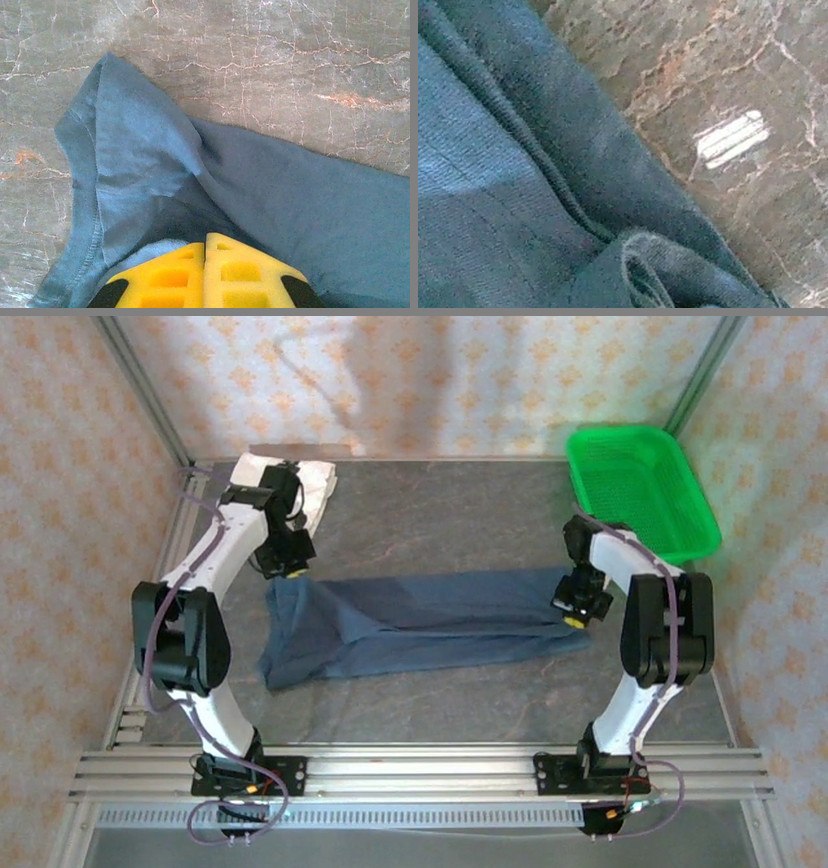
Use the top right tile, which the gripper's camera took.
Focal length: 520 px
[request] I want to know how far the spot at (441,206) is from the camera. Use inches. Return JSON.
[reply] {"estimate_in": 3.8}
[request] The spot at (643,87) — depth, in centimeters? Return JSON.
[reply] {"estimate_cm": 9.5}
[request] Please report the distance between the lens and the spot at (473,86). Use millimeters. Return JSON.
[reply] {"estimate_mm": 86}
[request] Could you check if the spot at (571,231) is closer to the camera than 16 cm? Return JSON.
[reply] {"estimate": true}
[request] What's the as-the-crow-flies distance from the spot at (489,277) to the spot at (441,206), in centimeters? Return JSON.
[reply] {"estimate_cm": 1.9}
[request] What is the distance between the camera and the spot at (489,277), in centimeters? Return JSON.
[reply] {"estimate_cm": 10.4}
